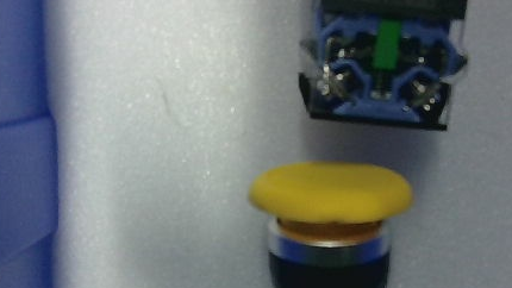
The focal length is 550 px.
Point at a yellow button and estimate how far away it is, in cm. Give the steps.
Location: (308, 192)
Edge pixels: (249, 192), (411, 192)
Span in the image = 411 - 249 = 162 px
Actual span ≈ 4.0 cm
Distance from the camera = focal length · actual span / span in the image = 550 · 4.0 / 162 = 13.6 cm
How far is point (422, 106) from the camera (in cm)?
12.8
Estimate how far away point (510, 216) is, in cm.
16.3
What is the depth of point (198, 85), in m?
0.154
